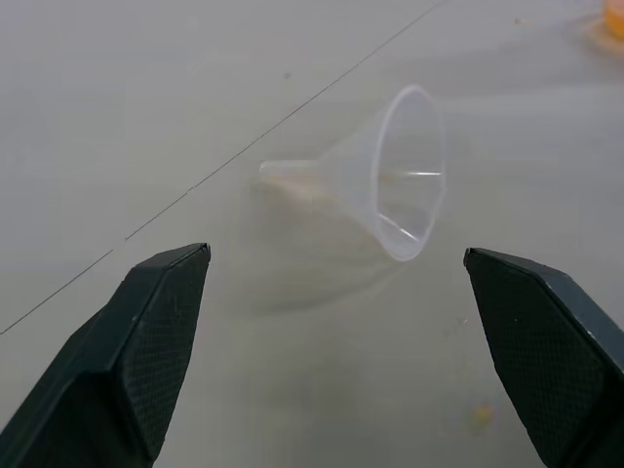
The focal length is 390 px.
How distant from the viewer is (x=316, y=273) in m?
0.152

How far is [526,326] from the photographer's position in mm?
75

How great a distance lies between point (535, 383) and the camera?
0.233ft

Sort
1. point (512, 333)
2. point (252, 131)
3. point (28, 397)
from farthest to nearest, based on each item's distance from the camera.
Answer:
point (252, 131) > point (512, 333) > point (28, 397)

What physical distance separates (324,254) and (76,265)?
103mm

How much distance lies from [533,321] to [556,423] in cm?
1.8

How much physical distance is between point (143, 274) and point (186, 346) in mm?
19

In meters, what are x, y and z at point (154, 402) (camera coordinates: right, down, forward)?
(-0.027, 0.029, 0.066)

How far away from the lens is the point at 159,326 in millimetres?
68

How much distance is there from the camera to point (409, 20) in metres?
0.325

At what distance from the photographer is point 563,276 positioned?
7.2cm

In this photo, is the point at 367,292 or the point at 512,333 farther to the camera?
the point at 367,292

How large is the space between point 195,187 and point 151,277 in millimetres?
124

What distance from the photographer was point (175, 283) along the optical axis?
0.075 m

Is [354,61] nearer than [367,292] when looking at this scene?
No

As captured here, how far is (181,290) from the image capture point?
0.256 ft

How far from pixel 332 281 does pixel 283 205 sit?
0.048 m

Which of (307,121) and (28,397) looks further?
(307,121)

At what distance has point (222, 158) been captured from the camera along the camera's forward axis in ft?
0.662

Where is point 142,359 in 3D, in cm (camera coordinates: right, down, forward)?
(-2.8, 2.0, 6.2)

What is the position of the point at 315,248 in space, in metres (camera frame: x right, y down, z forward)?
(0.001, 0.006, 0.161)

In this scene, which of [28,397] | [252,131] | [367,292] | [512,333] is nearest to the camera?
[28,397]
